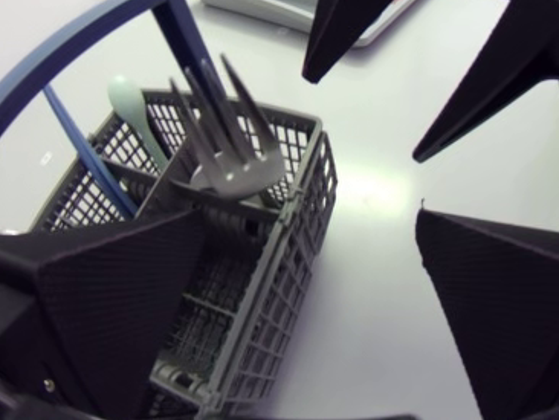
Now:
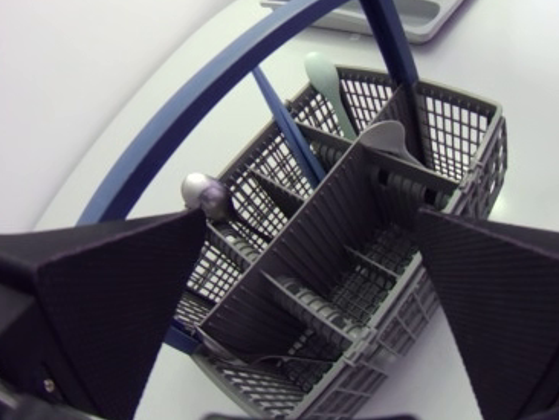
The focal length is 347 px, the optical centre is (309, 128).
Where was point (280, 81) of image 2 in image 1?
hidden
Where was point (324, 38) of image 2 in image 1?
[251, 29]
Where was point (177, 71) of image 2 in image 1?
hidden
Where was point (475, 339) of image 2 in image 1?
on the gripper
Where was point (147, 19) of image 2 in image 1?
out of view
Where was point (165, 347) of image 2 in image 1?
hidden
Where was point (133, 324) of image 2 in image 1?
on the gripper
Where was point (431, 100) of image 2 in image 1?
moved
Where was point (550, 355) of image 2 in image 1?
on the gripper
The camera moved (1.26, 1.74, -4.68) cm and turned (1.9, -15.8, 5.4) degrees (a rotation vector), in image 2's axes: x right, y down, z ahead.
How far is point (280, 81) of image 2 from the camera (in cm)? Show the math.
Match in image 1: hidden, so can't triangulate
Depth by eye ≈ 51.8 cm
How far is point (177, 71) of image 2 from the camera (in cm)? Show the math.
Match in image 1: hidden, so can't triangulate
Depth by eye ≈ 69.2 cm
